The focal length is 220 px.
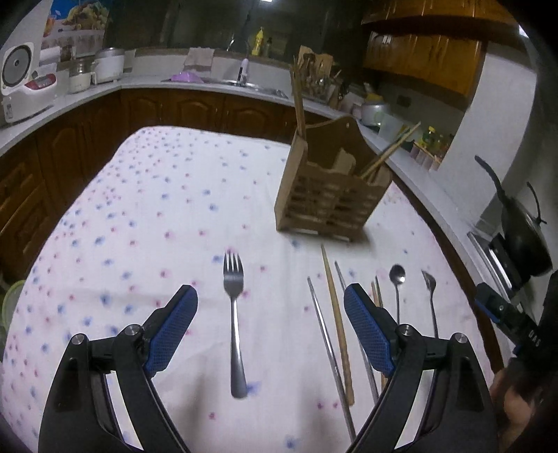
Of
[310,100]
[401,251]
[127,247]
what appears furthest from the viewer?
[310,100]

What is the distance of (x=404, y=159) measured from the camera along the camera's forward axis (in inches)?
33.17

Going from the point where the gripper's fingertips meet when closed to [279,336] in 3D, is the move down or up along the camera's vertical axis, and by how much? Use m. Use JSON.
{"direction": "down", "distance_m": 0.077}

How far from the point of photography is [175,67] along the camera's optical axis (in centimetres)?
125.5

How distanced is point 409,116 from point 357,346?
5.516 feet

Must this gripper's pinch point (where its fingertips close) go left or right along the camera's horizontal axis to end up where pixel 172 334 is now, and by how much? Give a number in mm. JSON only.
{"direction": "left", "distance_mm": 41}

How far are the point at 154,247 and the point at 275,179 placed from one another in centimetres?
27.8

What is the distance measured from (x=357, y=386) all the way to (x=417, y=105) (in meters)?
1.733

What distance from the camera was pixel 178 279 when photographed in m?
0.222

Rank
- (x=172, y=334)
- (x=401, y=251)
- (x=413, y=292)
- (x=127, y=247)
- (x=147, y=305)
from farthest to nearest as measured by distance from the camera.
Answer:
1. (x=401, y=251)
2. (x=413, y=292)
3. (x=127, y=247)
4. (x=147, y=305)
5. (x=172, y=334)

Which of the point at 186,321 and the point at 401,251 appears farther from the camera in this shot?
the point at 401,251

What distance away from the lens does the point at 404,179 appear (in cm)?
64.2

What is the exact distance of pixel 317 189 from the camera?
0.923 feet

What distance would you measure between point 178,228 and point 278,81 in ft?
5.406

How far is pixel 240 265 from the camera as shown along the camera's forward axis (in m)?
0.260

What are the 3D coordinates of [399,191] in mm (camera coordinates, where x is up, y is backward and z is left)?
(118, -581, -410)

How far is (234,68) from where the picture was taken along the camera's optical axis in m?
1.329

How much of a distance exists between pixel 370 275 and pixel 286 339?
0.179 meters

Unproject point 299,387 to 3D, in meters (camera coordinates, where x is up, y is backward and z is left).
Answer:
(-0.155, -0.167, -0.030)

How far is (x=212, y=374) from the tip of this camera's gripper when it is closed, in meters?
0.114

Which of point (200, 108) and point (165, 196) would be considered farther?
point (200, 108)

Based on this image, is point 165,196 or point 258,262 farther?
point 165,196

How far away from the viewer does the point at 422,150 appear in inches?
34.84

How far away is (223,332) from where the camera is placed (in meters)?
0.194

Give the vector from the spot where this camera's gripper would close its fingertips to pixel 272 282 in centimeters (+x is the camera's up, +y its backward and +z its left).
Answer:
(-3.0, -12.4, -0.4)

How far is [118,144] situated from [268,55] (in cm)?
131.9

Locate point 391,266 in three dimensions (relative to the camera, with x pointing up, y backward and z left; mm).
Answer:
(-66, -333, -217)
